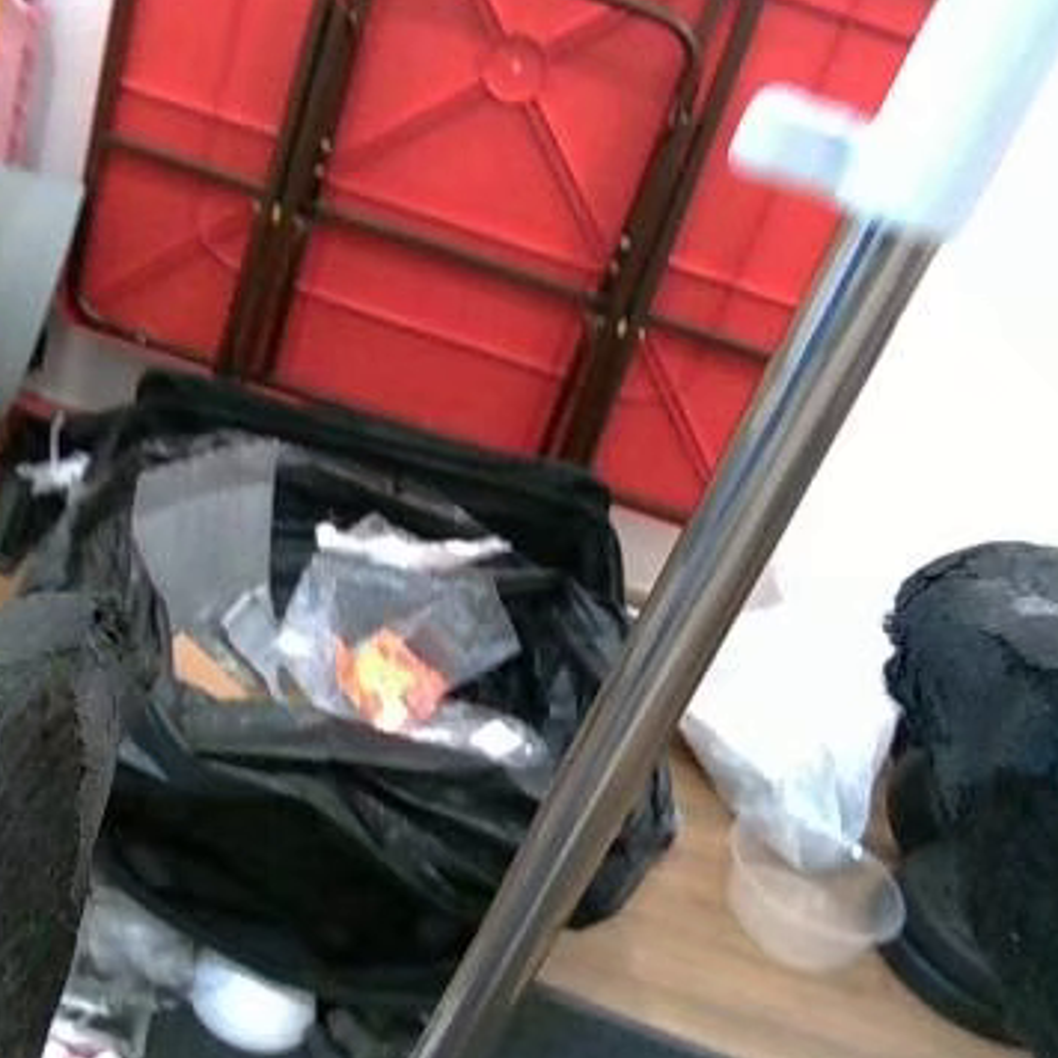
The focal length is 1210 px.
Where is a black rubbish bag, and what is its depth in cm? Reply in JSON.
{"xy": [328, 851], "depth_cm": 79.5}
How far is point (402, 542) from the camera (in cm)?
101.2
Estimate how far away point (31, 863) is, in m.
0.081
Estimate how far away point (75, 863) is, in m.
0.090
